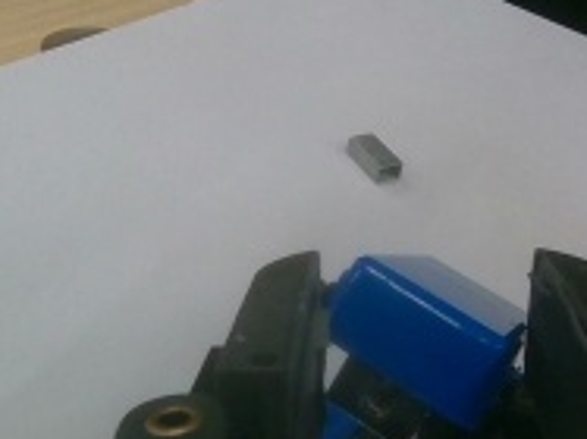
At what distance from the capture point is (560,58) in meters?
0.42

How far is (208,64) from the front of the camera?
0.34 meters

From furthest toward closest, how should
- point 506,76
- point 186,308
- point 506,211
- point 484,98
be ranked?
1. point 506,76
2. point 484,98
3. point 506,211
4. point 186,308

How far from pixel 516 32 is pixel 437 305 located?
397mm

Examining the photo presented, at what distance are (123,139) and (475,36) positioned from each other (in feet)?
0.81

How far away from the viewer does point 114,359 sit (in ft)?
0.66

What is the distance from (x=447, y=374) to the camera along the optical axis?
92 mm

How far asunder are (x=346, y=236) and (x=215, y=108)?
0.10 m

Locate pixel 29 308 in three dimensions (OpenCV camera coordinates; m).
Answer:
(-0.078, 0.027, 0.209)

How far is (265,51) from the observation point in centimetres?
36.3

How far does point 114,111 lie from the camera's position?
29.7 cm

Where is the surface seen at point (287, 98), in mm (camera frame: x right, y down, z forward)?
(-2, -57, 329)

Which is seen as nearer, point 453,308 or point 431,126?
point 453,308

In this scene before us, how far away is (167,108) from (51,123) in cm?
4.8

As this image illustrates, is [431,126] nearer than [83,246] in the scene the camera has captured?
No

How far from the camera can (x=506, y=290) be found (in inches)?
9.77

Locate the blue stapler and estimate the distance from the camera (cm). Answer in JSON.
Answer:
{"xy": [425, 340], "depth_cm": 9.4}

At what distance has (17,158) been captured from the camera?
0.862 ft
